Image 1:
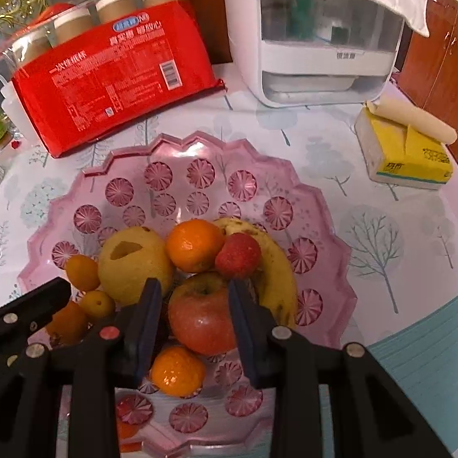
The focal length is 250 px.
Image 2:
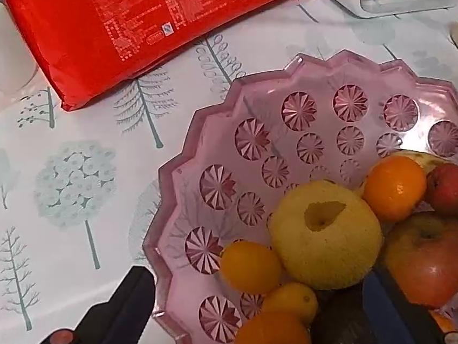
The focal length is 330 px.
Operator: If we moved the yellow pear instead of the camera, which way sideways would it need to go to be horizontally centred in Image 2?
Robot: left
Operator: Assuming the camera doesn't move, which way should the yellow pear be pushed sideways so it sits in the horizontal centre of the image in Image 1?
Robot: right
